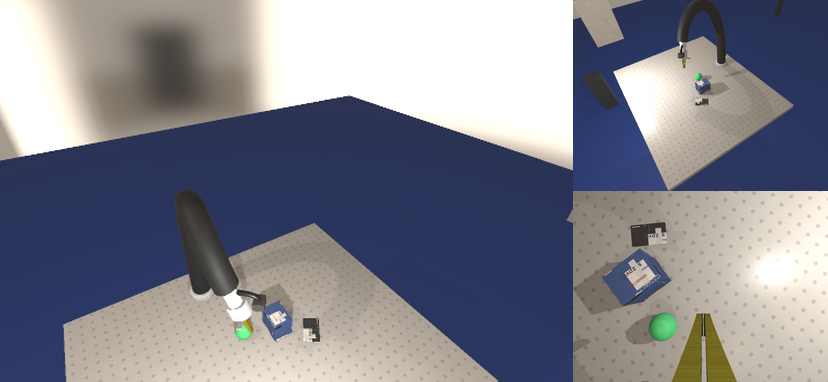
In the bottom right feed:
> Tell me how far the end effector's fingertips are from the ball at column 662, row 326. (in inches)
5.0 inches, roughly.
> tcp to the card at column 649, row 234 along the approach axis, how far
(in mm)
190 millimeters ahead.
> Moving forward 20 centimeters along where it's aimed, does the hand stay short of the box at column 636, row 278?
No
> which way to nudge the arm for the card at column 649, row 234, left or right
Left, I think.
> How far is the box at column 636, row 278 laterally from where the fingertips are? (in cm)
Roughly 11.8 centimeters left.
